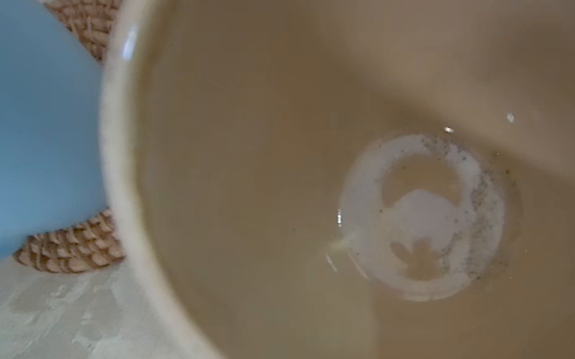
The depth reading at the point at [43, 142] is 14 cm.
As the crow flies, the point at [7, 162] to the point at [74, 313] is 8 cm.
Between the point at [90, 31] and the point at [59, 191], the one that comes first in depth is the point at [59, 191].
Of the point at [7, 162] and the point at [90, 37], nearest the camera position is the point at [7, 162].
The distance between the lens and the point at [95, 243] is 18 cm.
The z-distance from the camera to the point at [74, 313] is 19 cm.
